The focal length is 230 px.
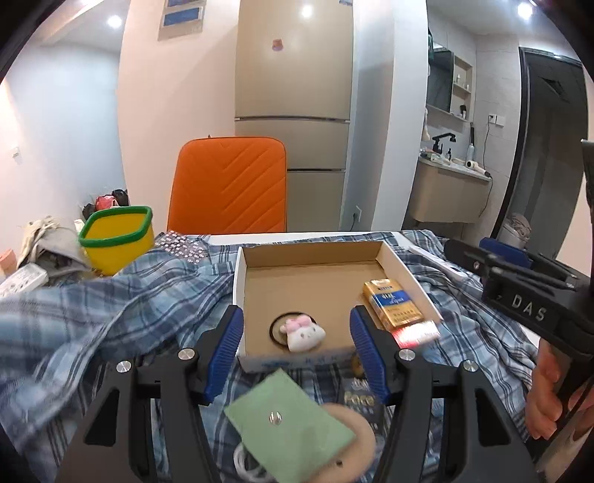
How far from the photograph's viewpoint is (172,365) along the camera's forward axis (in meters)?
0.067

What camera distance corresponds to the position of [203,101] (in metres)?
1.141

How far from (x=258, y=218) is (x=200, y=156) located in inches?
10.02

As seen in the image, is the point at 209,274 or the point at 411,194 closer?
the point at 209,274

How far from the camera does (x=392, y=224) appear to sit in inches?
53.93

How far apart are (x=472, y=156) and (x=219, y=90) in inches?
82.10

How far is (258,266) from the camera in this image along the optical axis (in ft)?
1.171

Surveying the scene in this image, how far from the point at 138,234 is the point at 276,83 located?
2.802 feet

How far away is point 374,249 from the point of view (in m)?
0.380

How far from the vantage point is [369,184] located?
1.332m

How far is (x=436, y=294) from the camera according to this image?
326 mm

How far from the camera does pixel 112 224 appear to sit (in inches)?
12.52

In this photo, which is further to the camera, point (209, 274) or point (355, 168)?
point (355, 168)

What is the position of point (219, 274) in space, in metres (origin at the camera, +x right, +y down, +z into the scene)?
(-0.121, 0.037, 0.340)

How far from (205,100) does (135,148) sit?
0.607 metres

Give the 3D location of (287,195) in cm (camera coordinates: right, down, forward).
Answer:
(-4.5, -26.6, 107.4)

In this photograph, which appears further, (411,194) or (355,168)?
(355,168)
